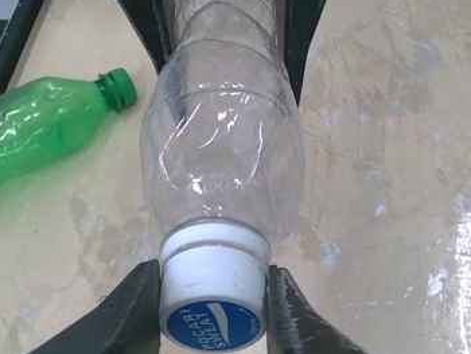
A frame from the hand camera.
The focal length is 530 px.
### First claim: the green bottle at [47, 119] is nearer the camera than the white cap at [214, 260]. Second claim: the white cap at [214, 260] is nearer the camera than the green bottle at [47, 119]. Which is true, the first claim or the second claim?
the second claim

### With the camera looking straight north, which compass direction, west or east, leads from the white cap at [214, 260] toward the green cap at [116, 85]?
west

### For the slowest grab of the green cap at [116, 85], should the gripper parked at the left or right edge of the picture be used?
right

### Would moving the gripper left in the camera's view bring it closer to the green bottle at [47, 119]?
yes

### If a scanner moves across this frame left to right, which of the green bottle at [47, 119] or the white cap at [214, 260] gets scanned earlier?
the green bottle

